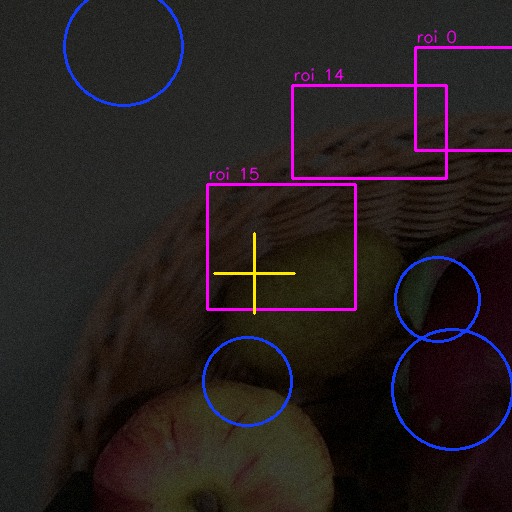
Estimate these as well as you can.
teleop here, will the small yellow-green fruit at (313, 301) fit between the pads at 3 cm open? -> no
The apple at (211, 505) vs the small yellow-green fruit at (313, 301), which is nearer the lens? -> apple
